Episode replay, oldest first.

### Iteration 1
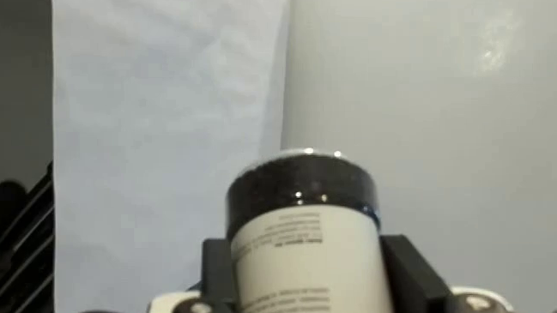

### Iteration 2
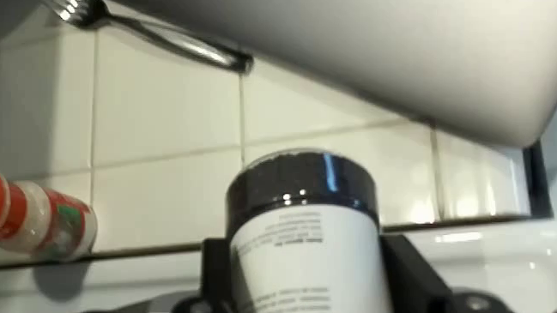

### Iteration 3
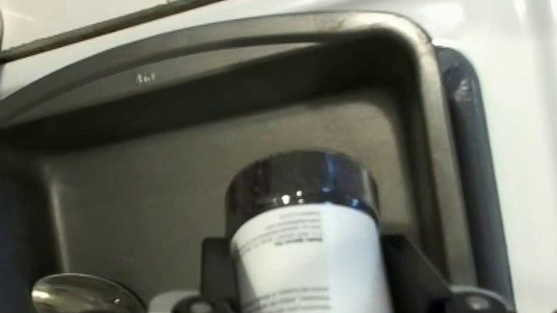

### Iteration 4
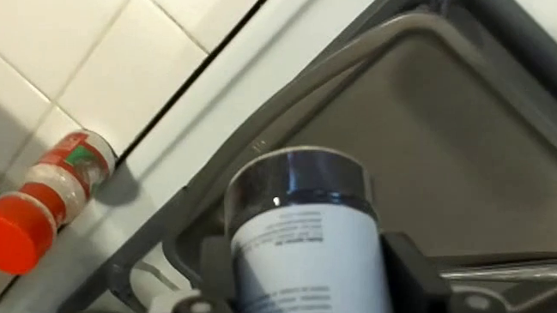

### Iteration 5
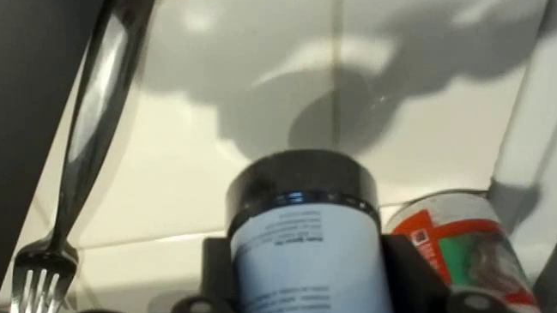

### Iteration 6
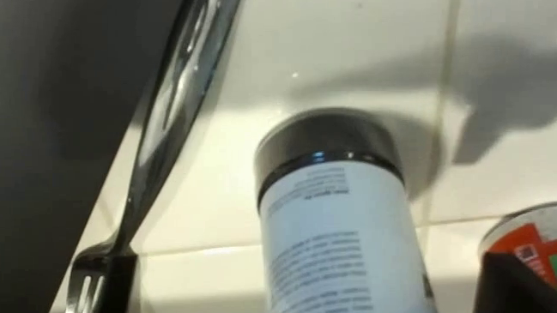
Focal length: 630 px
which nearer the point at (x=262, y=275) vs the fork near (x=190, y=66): The fork near (x=190, y=66).
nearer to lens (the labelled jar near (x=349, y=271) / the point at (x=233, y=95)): The labelled jar near (x=349, y=271).
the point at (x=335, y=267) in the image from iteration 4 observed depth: 153 mm.
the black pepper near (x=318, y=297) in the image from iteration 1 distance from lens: 142 mm.
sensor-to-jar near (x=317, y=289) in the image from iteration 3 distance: 147 mm.
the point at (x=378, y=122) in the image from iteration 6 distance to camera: 198 mm.
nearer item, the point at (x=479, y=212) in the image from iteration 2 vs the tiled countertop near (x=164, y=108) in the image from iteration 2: The point at (x=479, y=212) in the image from iteration 2.
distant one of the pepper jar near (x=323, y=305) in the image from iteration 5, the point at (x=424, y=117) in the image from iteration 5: The point at (x=424, y=117) in the image from iteration 5.
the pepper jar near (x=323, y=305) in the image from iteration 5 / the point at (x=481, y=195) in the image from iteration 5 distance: 139 mm.
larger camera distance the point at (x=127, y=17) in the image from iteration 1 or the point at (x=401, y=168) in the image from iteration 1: The point at (x=401, y=168) in the image from iteration 1.
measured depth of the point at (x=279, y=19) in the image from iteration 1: 907 mm.
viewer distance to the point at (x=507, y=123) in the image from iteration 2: 335 mm.
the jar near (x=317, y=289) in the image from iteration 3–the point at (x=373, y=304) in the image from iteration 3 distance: 14 mm.
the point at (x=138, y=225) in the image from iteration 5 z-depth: 246 mm.
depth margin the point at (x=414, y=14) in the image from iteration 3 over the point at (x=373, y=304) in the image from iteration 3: 143 mm.
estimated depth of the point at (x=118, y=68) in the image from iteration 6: 154 mm.
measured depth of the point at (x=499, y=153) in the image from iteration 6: 213 mm.
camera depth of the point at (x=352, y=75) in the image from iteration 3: 266 mm.
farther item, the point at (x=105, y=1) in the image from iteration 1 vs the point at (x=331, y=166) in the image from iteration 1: The point at (x=105, y=1) in the image from iteration 1.
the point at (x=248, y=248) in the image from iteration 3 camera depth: 159 mm.
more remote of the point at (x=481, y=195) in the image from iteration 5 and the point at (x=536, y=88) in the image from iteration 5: The point at (x=481, y=195) in the image from iteration 5.
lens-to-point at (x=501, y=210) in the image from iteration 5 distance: 281 mm.
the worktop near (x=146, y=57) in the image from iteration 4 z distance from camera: 405 mm.
